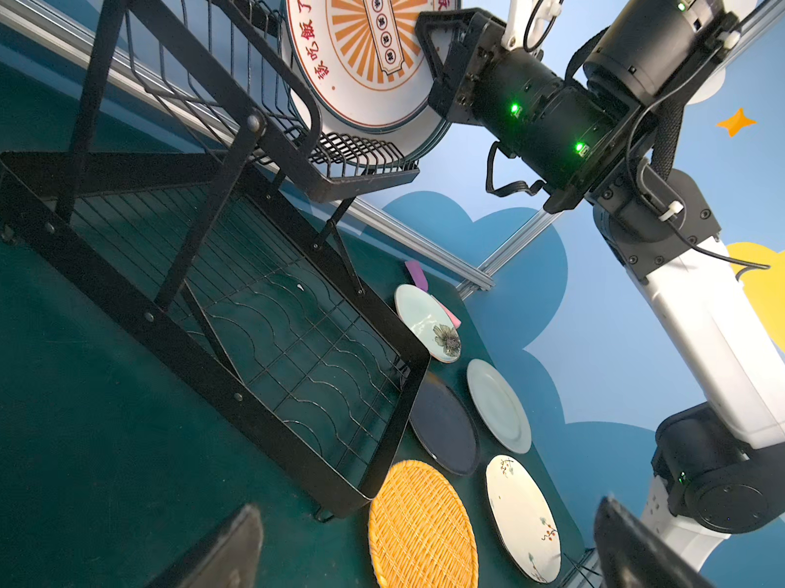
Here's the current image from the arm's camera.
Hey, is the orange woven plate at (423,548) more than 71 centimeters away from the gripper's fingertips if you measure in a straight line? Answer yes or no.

No

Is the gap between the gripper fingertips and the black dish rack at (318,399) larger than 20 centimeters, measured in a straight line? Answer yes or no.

Yes

